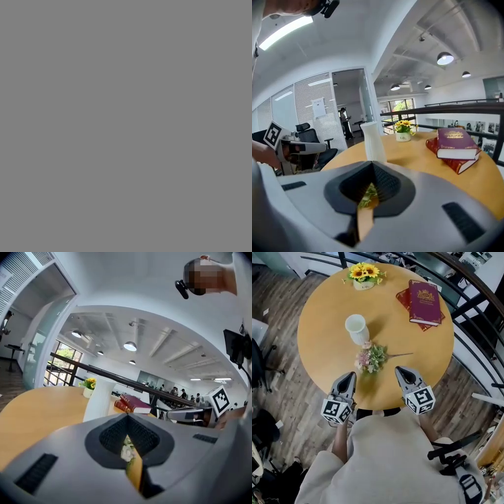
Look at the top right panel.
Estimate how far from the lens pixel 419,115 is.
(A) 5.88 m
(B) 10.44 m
A
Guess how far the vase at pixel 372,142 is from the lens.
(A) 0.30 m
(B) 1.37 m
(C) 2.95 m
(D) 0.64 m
A
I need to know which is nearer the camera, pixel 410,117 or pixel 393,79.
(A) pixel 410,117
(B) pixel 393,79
B
